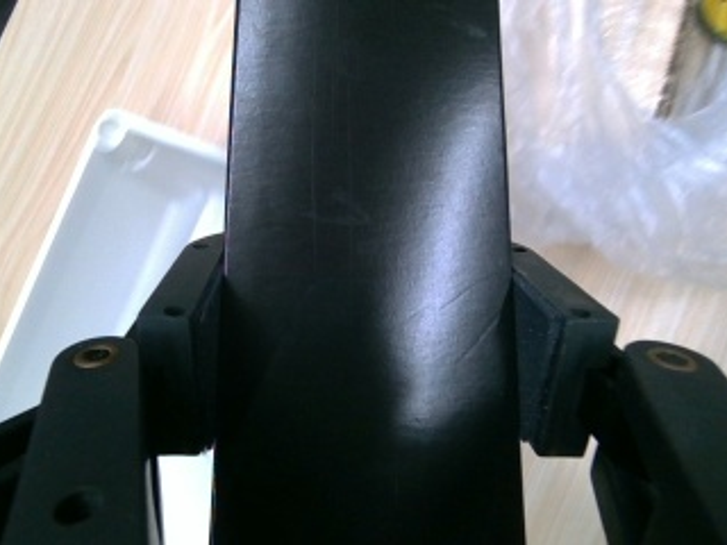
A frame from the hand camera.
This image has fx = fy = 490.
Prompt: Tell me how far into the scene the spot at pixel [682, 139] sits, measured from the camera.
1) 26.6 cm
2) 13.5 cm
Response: 1

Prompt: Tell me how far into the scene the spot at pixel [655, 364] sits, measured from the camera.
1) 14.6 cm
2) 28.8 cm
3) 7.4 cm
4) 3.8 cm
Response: 3

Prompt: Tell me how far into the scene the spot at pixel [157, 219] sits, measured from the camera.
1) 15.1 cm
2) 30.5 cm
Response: 2

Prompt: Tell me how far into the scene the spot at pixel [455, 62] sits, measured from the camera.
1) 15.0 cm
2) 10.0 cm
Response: 2

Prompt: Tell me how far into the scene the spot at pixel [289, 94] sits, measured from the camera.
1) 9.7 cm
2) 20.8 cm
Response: 1

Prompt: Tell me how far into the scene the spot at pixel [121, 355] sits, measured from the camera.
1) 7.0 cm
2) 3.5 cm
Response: 1

